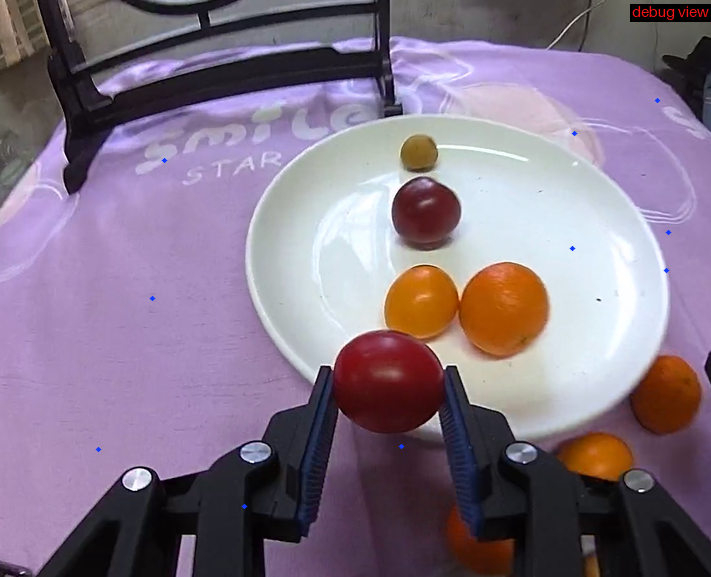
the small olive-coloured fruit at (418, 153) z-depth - 279 millimetres
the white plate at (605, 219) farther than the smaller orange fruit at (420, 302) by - 50 millimetres
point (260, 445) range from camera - 82 millimetres
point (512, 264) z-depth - 177 millimetres
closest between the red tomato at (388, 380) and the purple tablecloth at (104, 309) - the red tomato
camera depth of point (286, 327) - 189 millimetres
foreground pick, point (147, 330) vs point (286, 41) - point (147, 330)
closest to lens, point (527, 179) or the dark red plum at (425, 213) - the dark red plum at (425, 213)
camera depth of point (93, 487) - 164 millimetres
